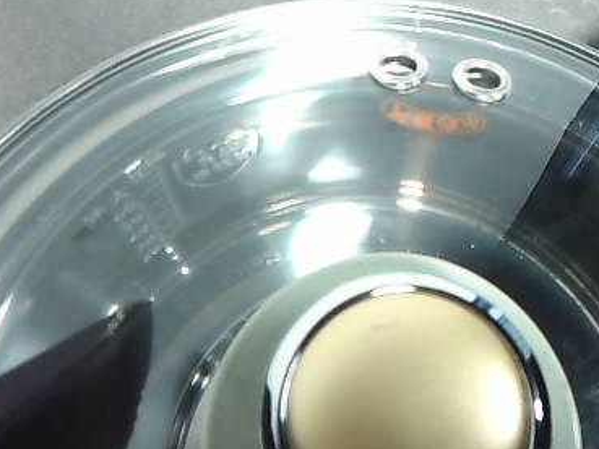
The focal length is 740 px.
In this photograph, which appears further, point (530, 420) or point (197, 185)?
point (197, 185)

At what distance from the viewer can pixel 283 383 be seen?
124mm

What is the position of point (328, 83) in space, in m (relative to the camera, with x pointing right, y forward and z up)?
(0.008, 0.214, 0.041)

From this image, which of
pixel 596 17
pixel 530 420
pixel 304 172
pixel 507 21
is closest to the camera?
pixel 530 420

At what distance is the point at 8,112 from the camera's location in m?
0.362

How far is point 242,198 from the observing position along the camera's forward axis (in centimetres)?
23.0

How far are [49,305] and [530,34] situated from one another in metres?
0.155

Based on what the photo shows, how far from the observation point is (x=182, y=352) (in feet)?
0.769

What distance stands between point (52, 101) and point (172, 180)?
1.52 inches

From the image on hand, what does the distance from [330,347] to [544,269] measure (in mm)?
120

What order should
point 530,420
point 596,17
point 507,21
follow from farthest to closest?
1. point 596,17
2. point 507,21
3. point 530,420

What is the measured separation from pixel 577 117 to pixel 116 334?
14.5cm

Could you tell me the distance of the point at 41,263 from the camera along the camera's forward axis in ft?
0.685

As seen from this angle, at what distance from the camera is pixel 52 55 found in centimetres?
37.1

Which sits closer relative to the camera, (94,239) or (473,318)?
(473,318)

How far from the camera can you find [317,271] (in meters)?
0.145

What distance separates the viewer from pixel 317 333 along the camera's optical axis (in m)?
0.126

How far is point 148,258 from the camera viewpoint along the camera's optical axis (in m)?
0.227

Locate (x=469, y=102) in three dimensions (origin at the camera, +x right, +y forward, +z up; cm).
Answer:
(5.0, 21.0, 3.6)

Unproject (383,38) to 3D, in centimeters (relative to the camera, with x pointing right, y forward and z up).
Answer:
(2.4, 21.0, 5.4)

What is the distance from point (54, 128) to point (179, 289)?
6.1 centimetres

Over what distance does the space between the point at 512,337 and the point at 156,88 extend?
0.422ft

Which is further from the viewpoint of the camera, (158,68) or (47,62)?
(47,62)
